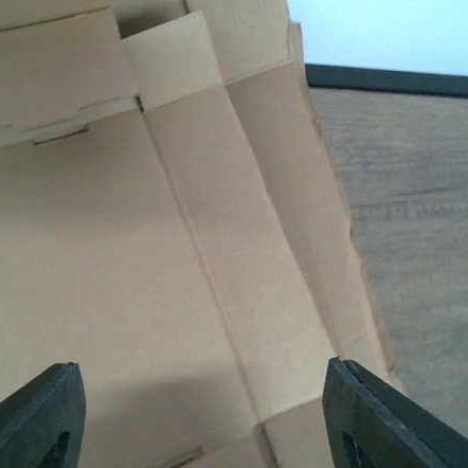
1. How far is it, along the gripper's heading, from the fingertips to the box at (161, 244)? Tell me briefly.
Approx. 11.8 cm.
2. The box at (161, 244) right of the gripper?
no
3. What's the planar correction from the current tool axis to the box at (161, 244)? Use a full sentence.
It's 2.1 cm to the left and 2.2 cm down in the gripper's frame.
